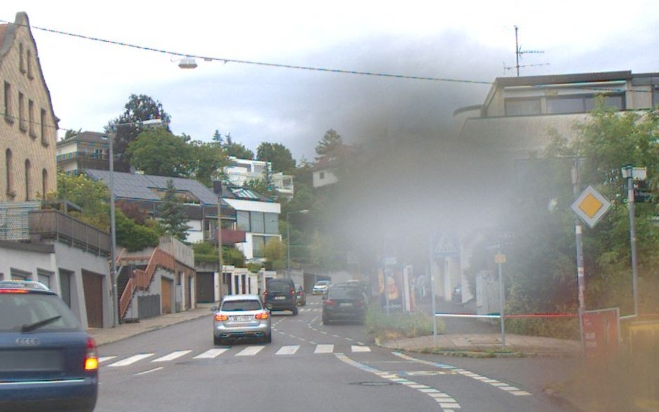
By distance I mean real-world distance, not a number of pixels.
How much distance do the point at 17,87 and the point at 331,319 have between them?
20082 millimetres

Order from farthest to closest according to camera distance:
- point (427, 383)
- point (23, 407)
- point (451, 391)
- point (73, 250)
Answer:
point (73, 250) → point (427, 383) → point (451, 391) → point (23, 407)

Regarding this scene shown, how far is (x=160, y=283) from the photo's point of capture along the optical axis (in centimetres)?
6336

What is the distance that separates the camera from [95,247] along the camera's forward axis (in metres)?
48.6

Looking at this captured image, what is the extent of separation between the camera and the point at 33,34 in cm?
5833

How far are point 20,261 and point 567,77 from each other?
23380 millimetres

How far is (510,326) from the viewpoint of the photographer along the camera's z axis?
3602cm

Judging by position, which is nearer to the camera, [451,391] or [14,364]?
[14,364]

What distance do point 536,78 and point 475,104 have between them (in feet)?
20.7

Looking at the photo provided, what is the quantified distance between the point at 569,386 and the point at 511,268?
61.8 ft

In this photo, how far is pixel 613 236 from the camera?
3536cm

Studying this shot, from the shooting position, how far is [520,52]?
5307 cm

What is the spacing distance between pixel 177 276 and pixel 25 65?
1722 cm

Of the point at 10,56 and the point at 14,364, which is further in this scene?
the point at 10,56

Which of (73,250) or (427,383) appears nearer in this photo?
(427,383)

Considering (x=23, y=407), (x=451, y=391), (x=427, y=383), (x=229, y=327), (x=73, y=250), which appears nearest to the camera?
(x=23, y=407)

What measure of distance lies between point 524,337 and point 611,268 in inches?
137

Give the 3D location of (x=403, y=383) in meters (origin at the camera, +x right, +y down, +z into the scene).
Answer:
(1.14, 2.61, 17.57)

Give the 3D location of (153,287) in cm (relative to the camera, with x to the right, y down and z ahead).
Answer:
(-942, 414, 6113)

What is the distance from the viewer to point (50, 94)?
6108cm

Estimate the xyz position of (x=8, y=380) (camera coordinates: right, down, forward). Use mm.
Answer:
(-2604, 1348, 9210)

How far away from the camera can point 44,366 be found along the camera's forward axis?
30.7 ft

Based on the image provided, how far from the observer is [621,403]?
1330 centimetres
